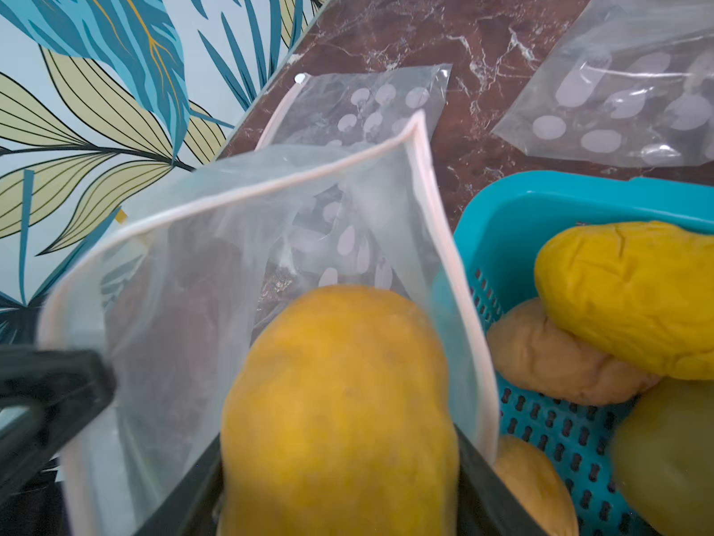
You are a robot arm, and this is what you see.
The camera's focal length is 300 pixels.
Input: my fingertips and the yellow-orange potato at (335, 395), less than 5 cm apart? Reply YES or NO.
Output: YES.
